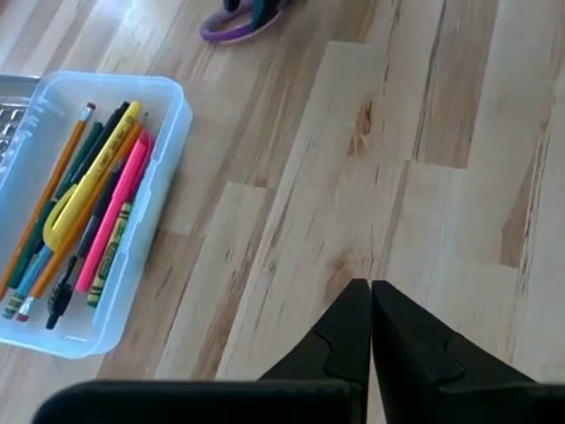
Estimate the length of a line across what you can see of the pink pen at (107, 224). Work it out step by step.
Real span ≈ 13.6 cm
Endpoints: (77, 290), (150, 135)
Span in the image = sqrt((150 - 77)^2 + (290 - 135)^2) = 171 px
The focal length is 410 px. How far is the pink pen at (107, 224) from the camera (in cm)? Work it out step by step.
Distance from the camera = focal length * real span / span in the image = 410 * 13.6 / 171 = 32.6 cm
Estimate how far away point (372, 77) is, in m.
0.329
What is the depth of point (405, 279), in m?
0.272
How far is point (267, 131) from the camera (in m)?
0.329
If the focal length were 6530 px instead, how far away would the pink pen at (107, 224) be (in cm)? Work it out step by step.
Distance from the camera = focal length * real span / span in the image = 6530 * 13.6 / 171 = 519.3 cm
